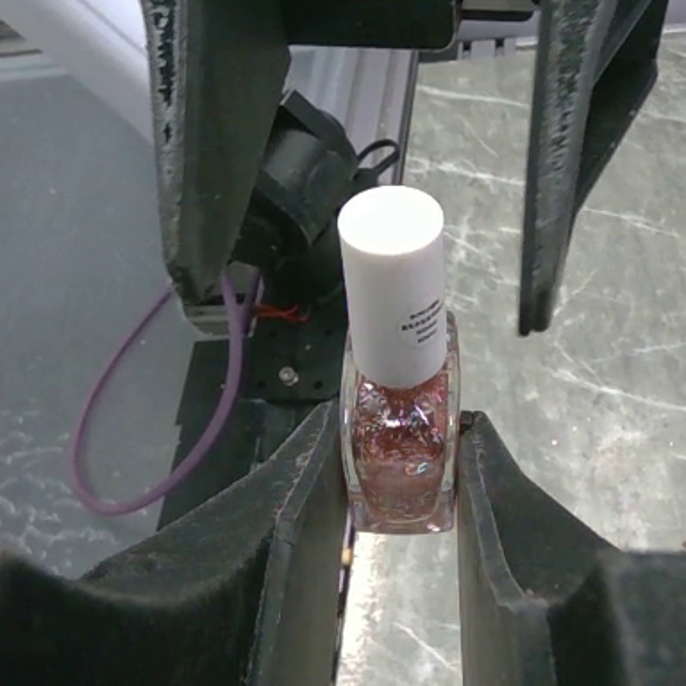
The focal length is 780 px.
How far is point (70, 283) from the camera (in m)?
0.61
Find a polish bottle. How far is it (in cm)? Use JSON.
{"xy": [401, 411], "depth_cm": 12.9}
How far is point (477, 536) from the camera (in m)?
0.09
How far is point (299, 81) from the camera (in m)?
0.69
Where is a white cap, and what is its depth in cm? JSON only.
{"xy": [390, 220], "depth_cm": 11.4}
